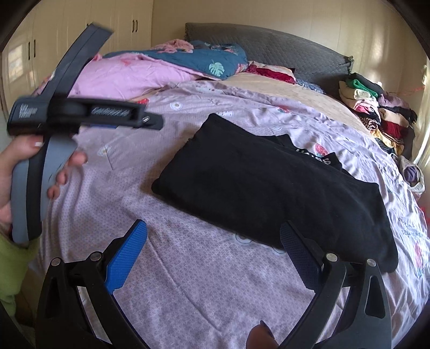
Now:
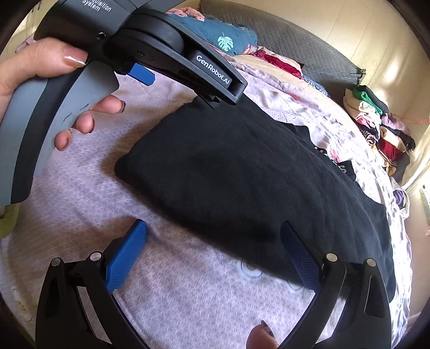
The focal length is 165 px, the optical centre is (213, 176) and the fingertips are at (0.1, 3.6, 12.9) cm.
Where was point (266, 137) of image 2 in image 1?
[248, 151]
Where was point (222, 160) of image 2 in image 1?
[216, 173]
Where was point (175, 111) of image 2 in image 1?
[183, 145]
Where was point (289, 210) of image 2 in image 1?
[263, 198]
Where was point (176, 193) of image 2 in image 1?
[189, 196]
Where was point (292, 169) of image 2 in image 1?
[267, 171]
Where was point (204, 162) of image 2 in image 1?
[203, 177]
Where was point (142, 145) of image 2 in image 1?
[166, 172]
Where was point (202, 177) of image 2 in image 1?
[204, 186]
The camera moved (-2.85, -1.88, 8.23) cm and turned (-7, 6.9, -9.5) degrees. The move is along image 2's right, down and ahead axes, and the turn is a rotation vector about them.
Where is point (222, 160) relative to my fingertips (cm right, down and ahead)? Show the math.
Match in image 1: (216, 173)
Lens distortion: small
Corrected for the turn = (216, 173) rotated by (7, -6.9, 9.5) degrees = (198, 152)
Shift in x = 198 − 222 = -24 px
Pixels from centre = 198 − 213 = -15 px
Depth = (focal length × move right − pixels from centre × move ahead) / shift = (165 × (-2.85) − (-15) × 8.23) / (-24) = (-470.25 − (-123.45)) / (-24) = -346.8 / (-24) = 14.5 cm
Right of the camera = (x − centre x) × depth / focal length = (222 − 213) × 14.5 / 165 = 0.8 cm
Down from the camera = (y − centre y) × depth / focal length = (160 − 176) × 14.5 / 165 = -1.4 cm
Offset = (right, down, depth) − fingertips = (0.8, -1.4, 14.5) − (0.1, 3.6, 12.9) = (0.7, -5.0, 1.6) cm
Is that point where the fingertips would close? no
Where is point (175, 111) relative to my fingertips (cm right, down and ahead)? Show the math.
Match in image 1: (183, 145)
Lens distortion: small
Corrected for the turn = (183, 145) rotated by (7, -6.9, 9.5) degrees = (168, 116)
Shift in x = 168 − 175 = -7 px, too small to triangulate
Depth by eye ≈ 15.5 cm
Right of the camera ≈ -3.8 cm
Down from the camera ≈ -6.6 cm
Offset = (right, down, depth) − fingertips = (-3.8, -6.6, 15.5) − (0.1, 3.6, 12.9) = (-3.9, -10.2, 2.6) cm
Is that point where the fingertips would close? no
